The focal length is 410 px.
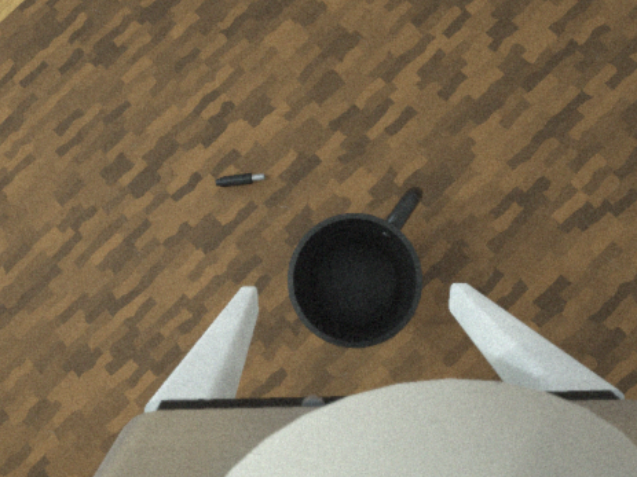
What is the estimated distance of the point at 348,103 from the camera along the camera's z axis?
0.336 metres

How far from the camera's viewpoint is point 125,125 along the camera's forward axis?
354mm

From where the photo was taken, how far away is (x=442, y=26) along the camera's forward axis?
0.337 meters

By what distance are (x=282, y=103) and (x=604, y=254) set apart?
0.275m

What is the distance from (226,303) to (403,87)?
0.227 meters

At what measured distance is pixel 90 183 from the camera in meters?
0.351

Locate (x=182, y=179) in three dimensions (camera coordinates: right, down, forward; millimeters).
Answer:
(-115, -50, 343)

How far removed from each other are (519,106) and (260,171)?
0.213 meters

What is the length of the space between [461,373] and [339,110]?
0.226 metres

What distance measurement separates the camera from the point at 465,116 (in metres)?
0.325

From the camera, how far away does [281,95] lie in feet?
1.127

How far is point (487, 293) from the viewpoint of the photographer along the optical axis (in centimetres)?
30.6

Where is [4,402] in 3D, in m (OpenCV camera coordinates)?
(-0.256, 0.134, 0.333)

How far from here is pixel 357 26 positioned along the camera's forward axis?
34.5cm
